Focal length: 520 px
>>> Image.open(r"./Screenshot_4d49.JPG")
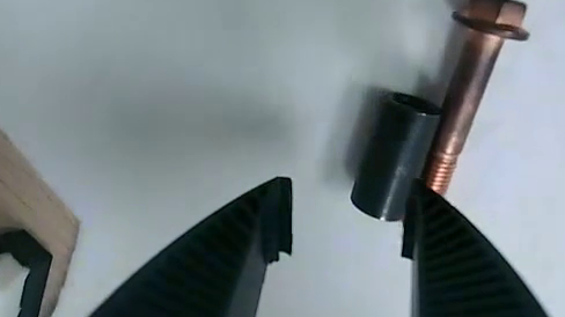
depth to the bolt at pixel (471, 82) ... 5.6 inches.
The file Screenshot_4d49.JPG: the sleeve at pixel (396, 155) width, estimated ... 0.7 inches.
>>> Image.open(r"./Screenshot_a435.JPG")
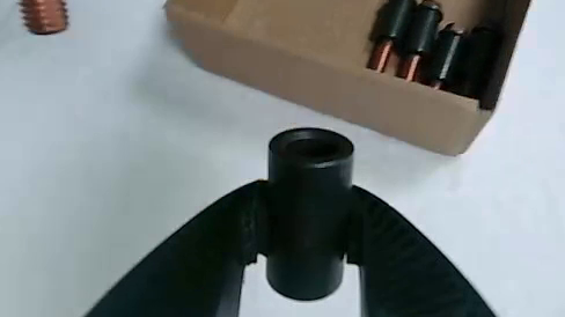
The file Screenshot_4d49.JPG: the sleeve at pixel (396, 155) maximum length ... 1.4 inches.
